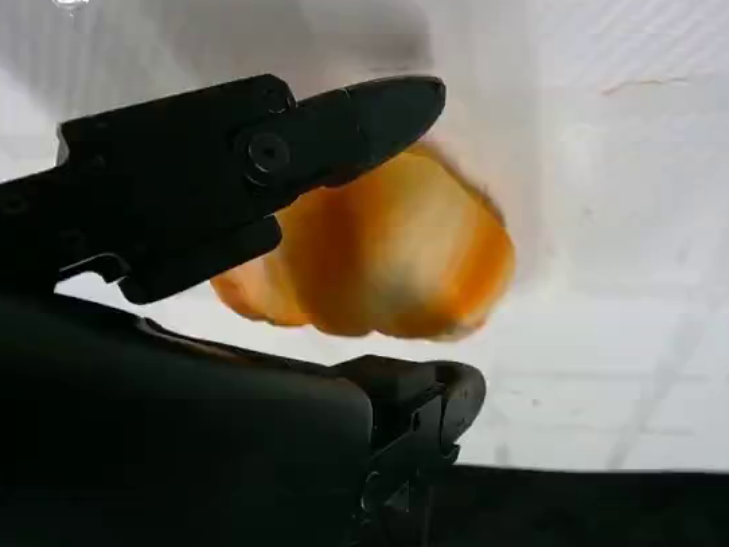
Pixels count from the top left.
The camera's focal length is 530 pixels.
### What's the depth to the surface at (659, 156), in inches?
5.9

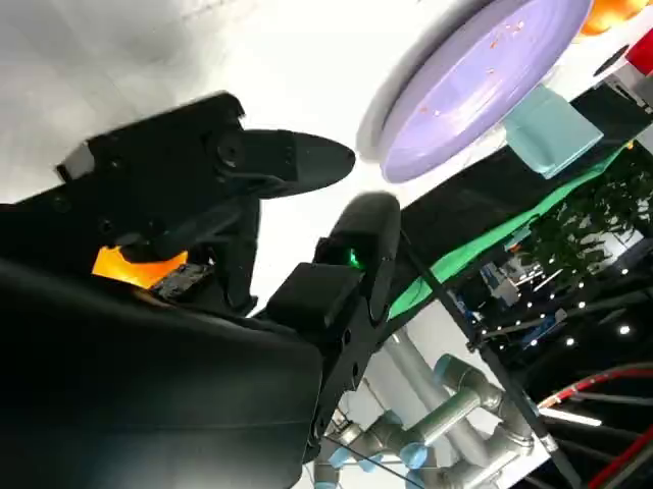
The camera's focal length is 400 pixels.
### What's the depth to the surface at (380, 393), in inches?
76.4

